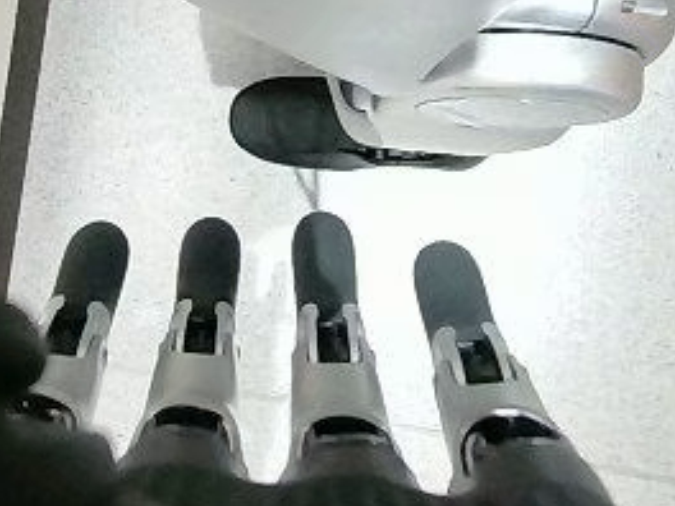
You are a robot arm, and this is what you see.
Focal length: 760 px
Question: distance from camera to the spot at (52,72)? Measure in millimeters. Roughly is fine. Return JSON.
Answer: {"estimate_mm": 538}

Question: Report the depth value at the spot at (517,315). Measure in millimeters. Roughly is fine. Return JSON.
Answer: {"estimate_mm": 516}

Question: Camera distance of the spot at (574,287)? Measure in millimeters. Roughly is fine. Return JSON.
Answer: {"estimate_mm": 512}

